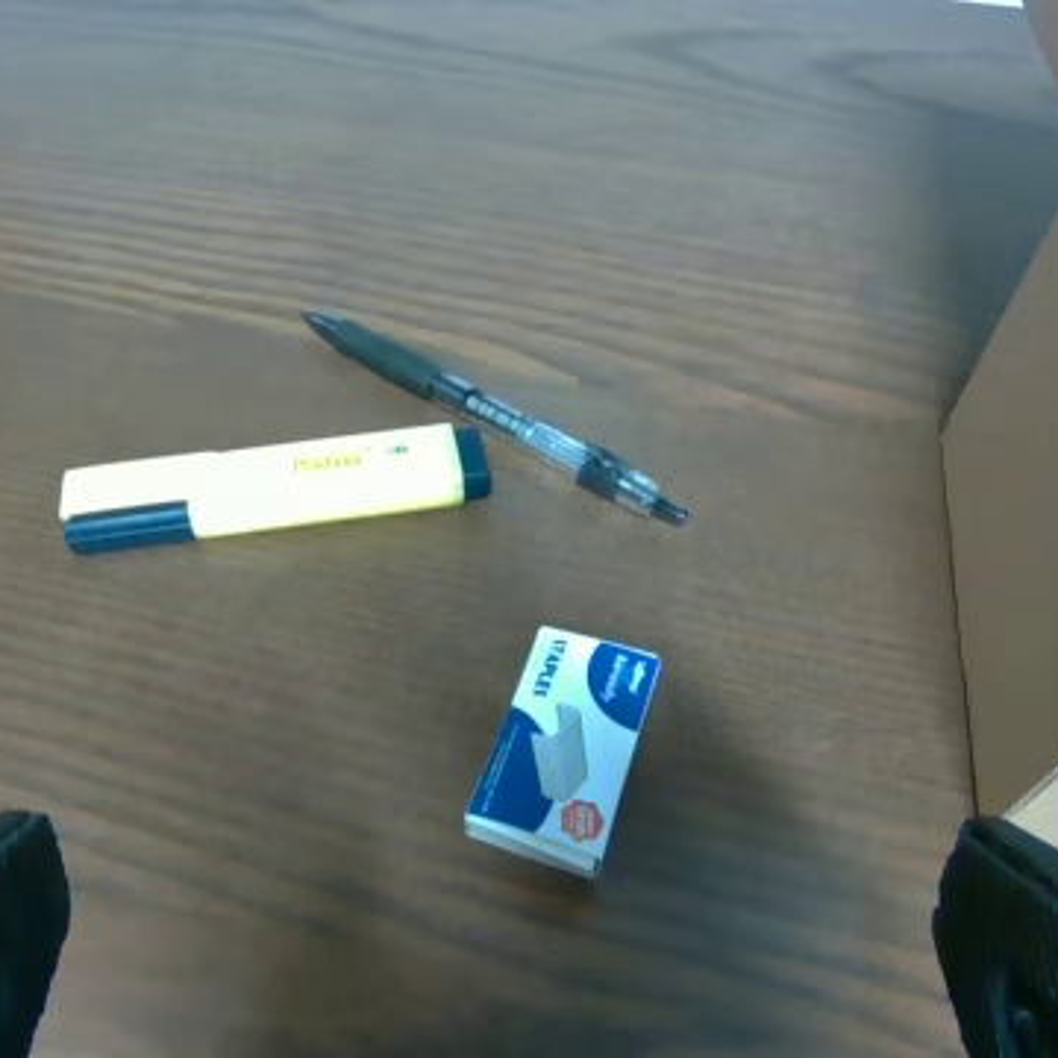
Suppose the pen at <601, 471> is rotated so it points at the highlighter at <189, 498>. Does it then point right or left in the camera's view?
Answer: left
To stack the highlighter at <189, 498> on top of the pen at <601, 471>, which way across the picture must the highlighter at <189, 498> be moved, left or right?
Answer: right
